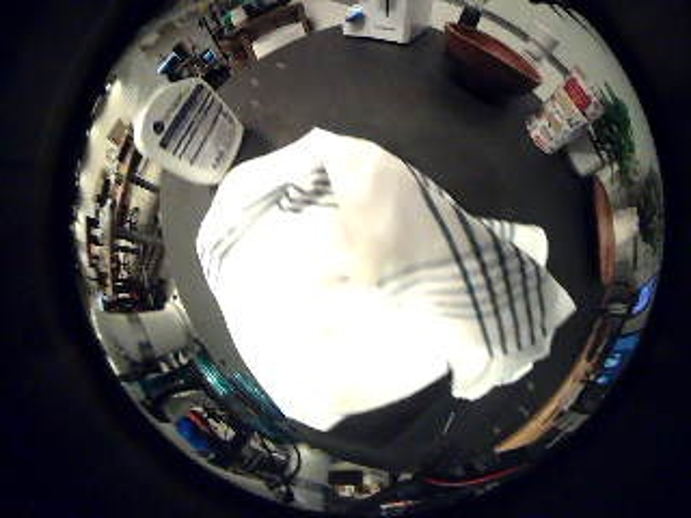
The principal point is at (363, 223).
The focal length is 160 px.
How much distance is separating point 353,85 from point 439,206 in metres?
0.232

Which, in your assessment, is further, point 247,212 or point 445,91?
point 445,91

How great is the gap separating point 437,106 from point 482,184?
0.411 feet

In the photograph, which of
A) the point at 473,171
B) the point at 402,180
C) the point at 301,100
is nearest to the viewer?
the point at 402,180

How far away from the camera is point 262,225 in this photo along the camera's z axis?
13.6cm

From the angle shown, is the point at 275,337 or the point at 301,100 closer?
the point at 275,337

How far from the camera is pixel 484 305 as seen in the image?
0.078 meters

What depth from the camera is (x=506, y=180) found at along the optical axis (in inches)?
6.43

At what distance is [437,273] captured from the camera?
9.5 cm

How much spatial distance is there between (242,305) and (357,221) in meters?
0.140

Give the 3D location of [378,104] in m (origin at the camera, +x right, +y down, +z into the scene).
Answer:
(0.015, -0.151, 0.187)

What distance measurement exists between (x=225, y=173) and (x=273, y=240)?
0.129 metres

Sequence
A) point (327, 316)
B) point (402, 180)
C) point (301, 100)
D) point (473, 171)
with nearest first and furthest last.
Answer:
point (402, 180) → point (327, 316) → point (473, 171) → point (301, 100)

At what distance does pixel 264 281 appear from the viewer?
126 mm

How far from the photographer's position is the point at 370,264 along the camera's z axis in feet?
0.396

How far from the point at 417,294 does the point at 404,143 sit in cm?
15.5

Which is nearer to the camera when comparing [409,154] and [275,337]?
[275,337]

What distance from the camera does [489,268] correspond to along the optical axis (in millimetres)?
76

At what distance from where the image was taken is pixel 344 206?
0.129 metres

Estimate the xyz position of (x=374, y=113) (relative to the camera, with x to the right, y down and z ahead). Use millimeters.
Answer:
(9, -134, 184)

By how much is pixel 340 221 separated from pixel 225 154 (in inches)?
7.14

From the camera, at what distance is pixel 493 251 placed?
7.4cm

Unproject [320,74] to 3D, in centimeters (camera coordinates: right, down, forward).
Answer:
(-7.9, -24.4, 20.9)
